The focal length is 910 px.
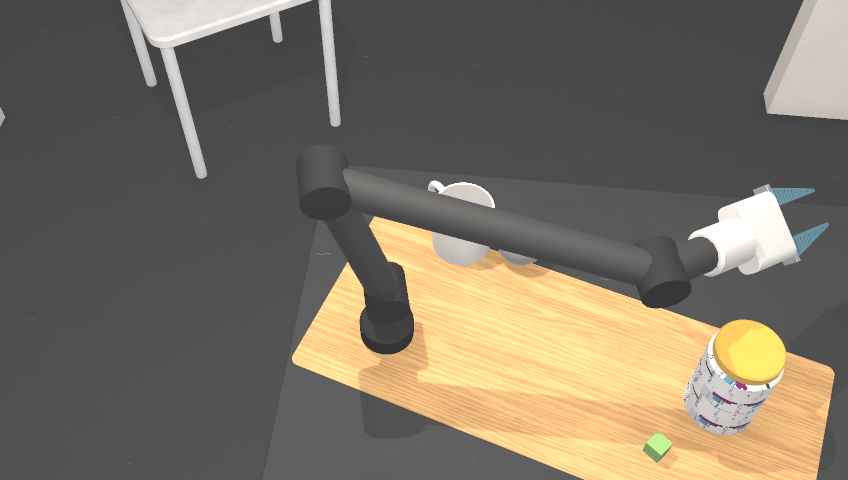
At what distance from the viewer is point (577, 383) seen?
1.146m

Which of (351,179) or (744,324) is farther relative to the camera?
(744,324)

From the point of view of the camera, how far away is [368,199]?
3.003ft

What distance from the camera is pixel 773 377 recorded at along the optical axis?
3.280ft

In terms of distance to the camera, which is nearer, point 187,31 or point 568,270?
point 568,270

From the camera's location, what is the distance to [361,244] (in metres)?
0.994

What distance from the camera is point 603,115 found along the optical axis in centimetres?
247.3

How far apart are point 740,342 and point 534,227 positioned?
0.949 ft

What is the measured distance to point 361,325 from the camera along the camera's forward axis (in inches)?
45.44

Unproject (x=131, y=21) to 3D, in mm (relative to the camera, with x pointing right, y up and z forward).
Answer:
(-750, 560, 2332)

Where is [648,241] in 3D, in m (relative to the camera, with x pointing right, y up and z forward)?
(0.235, -0.002, 0.954)

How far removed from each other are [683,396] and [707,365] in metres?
0.111

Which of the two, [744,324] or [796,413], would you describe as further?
[796,413]

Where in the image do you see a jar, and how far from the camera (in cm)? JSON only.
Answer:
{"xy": [735, 376], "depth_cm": 100.4}

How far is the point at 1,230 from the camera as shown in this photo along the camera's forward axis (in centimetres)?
221.2

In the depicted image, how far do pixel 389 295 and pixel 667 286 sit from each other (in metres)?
0.325

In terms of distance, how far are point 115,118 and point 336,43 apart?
65.2cm

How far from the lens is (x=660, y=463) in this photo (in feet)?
3.556
